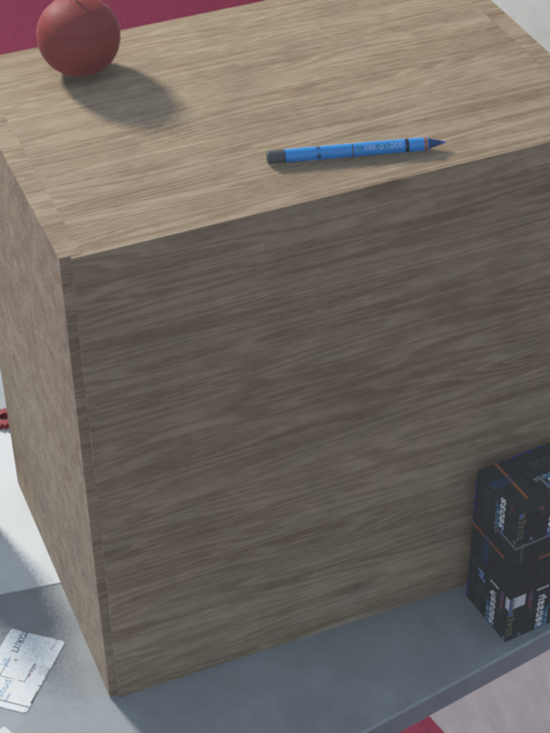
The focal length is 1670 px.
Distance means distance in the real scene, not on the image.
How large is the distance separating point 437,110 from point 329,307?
18.1cm

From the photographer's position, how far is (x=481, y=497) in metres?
1.473

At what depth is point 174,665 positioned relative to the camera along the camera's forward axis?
1.482 meters

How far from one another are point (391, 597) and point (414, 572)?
3.3cm

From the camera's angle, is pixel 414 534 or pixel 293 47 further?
pixel 414 534

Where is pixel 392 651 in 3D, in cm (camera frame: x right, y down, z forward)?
(10.6, 25.9, 151.7)

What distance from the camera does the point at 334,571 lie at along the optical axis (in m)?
1.491

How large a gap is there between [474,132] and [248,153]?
17.7 cm

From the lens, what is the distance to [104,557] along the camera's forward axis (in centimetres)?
136.5

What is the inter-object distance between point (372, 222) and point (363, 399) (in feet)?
0.574

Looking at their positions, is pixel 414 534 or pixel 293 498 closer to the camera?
pixel 293 498

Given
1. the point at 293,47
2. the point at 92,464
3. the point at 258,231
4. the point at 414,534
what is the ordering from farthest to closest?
the point at 414,534
the point at 293,47
the point at 92,464
the point at 258,231

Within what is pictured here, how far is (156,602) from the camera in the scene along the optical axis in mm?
1422

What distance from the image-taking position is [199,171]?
125.6cm

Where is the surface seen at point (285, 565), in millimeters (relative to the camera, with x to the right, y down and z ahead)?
(9, 174, 1459)

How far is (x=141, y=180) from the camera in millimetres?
1247

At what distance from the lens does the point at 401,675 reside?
1.496 m

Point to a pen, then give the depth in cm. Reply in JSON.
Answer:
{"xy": [351, 149], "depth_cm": 126.2}
